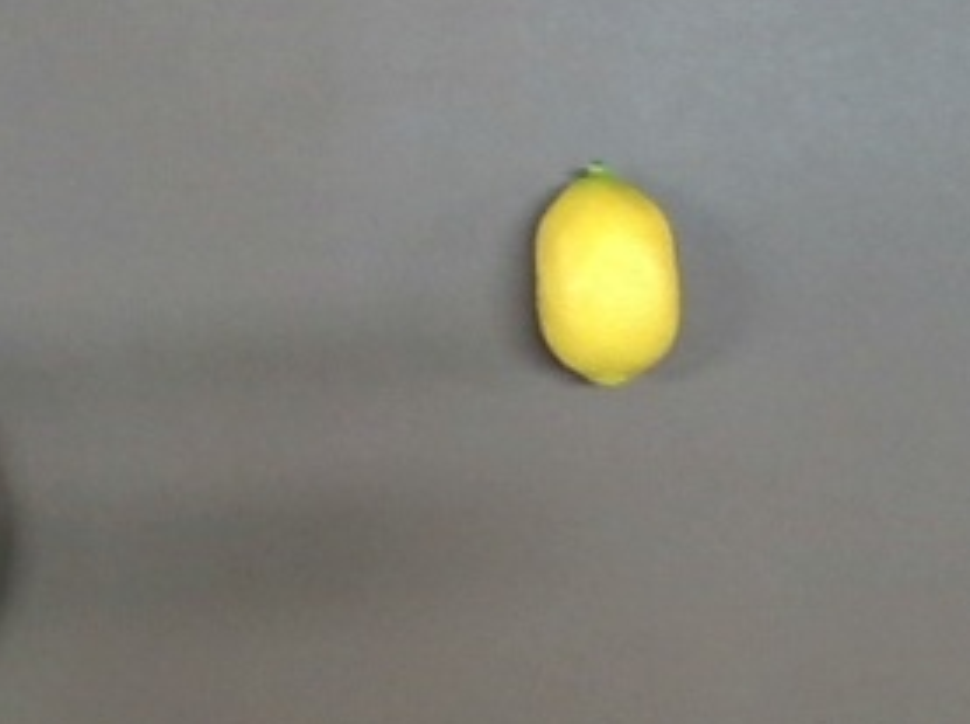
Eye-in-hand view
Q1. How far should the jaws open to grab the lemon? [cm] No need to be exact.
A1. 6

